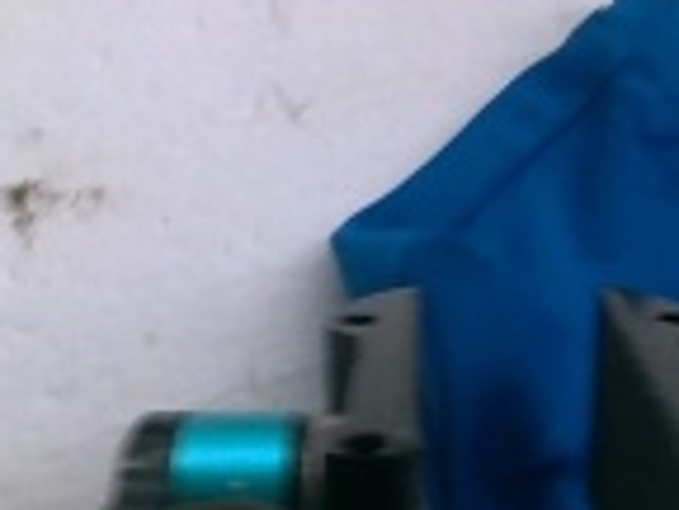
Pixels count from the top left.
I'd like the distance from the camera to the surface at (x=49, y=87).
roughly 15.1 centimeters

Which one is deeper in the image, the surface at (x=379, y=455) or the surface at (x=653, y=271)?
the surface at (x=653, y=271)

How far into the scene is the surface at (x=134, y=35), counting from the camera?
roughly 16.0 centimeters

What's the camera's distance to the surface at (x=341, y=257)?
roughly 13.8 centimeters

